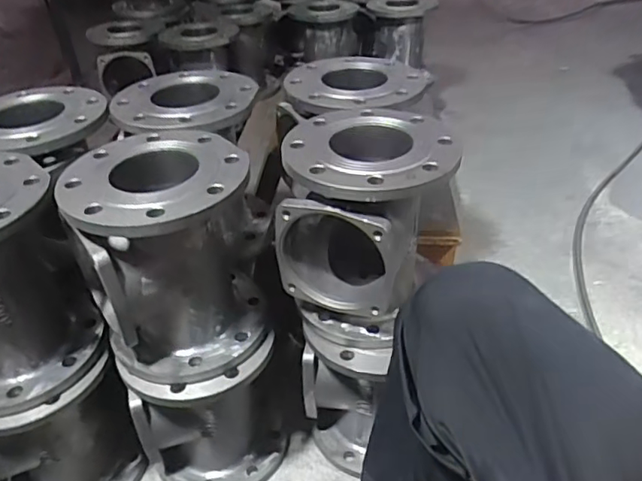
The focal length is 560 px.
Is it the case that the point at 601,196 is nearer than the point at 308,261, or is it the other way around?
the point at 308,261

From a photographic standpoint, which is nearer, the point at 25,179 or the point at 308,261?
the point at 25,179

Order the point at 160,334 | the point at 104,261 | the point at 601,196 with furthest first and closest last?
the point at 601,196 → the point at 160,334 → the point at 104,261

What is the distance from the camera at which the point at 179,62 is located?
61.72 inches

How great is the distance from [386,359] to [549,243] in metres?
0.807

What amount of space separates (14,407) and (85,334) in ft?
0.415

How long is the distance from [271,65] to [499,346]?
182.8cm

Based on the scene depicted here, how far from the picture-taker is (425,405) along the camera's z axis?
1.618 feet

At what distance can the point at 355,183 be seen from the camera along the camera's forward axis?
2.029 feet

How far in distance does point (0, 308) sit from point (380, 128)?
510 mm

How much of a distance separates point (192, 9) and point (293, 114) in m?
1.324

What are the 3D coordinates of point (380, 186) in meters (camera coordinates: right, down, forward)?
(0.066, -0.060, 0.616)

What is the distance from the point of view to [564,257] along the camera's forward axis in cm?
131.1

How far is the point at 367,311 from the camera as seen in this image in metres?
0.710

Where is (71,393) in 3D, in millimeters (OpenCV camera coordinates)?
(-323, 198, 724)

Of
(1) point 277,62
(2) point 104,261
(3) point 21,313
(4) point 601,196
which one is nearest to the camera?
(2) point 104,261

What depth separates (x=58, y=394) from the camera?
71.3cm

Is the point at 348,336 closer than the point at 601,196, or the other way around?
the point at 348,336

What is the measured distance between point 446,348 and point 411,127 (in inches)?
13.77

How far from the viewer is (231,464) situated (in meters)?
0.874

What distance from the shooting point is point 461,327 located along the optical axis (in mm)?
477

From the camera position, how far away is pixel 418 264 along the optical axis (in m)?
0.835

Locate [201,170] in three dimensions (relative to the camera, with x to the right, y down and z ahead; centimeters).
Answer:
(-13.8, -8.0, 64.5)
